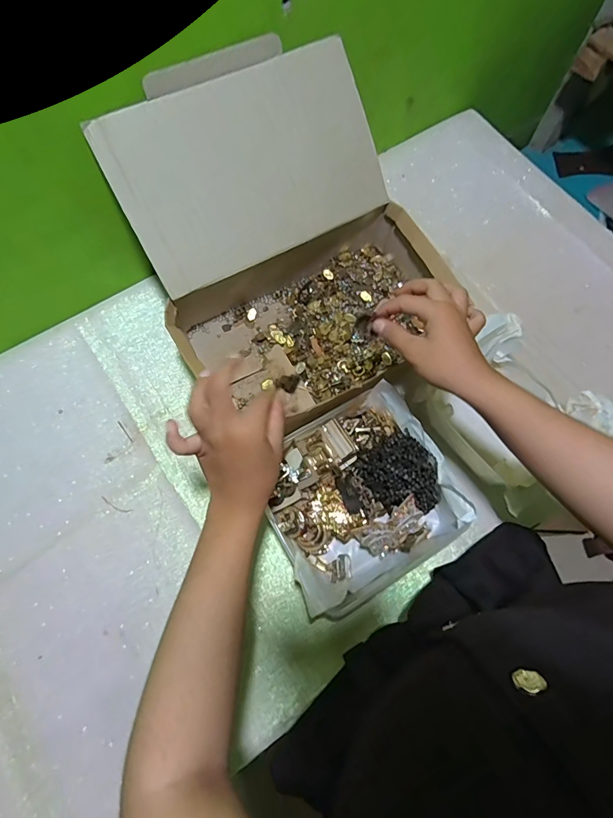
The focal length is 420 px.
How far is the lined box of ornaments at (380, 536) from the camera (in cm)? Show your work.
Edge pixels: (281, 544), (441, 451)
Actual size ~ 22.1 cm
Apparent size = sqrt((441 - 281)**2 + (544 - 451)**2) = 185 px
Distance = focal length * actual size / apparent size = 420 * 22.1 / 185 = 50.2 cm
